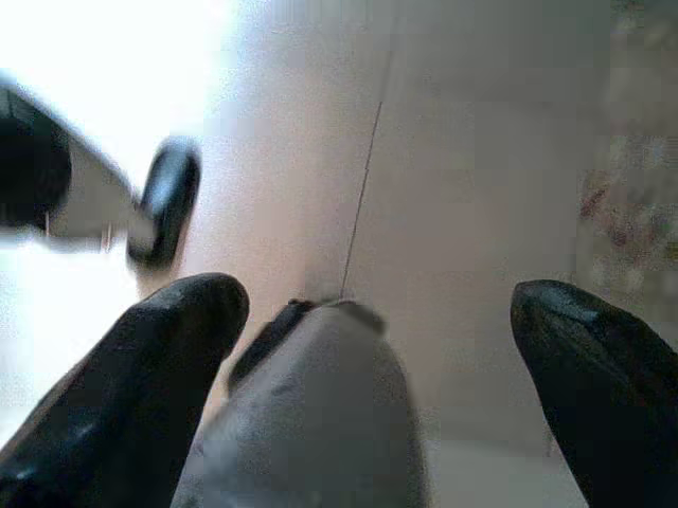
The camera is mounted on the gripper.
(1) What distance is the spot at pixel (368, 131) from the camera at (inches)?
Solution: around 23.8 inches
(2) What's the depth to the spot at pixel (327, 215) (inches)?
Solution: around 24.1 inches
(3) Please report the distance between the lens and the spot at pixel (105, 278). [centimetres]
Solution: around 58.1 centimetres
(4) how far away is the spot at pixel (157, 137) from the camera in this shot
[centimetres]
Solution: around 59.9 centimetres
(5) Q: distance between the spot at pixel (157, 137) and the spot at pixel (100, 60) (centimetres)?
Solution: around 12.6 centimetres
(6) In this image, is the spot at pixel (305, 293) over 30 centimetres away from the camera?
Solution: yes
